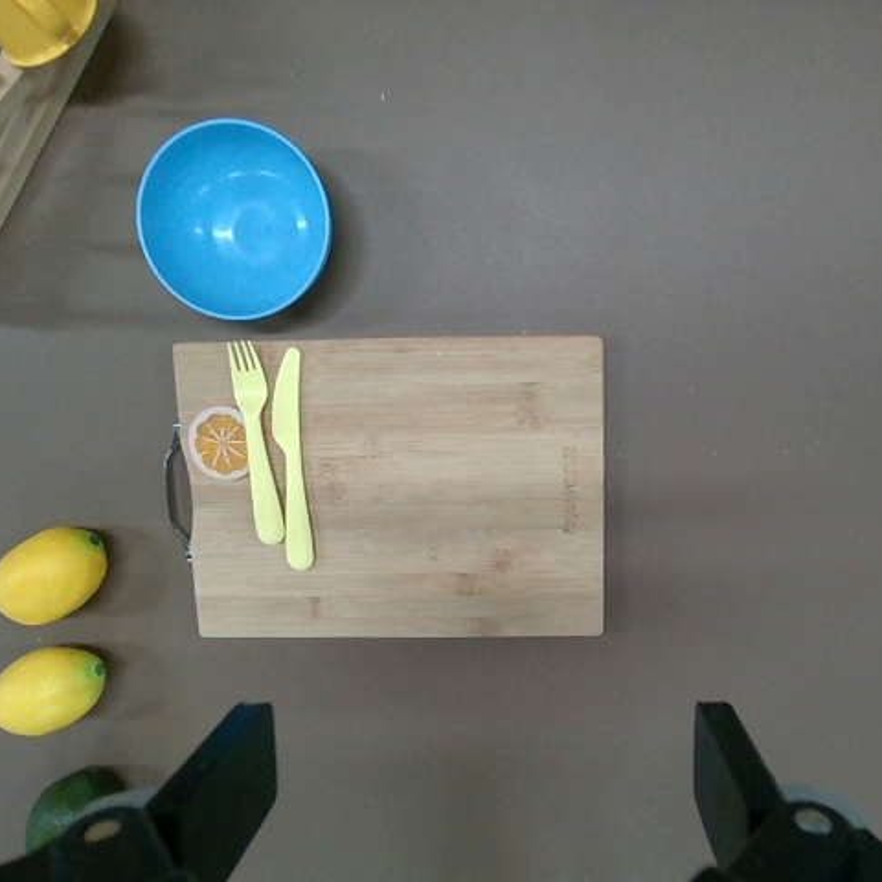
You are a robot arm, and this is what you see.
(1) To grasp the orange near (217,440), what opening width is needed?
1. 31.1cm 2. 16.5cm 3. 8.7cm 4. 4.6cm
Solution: 4
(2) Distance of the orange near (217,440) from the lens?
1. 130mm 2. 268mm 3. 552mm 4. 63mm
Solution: 3
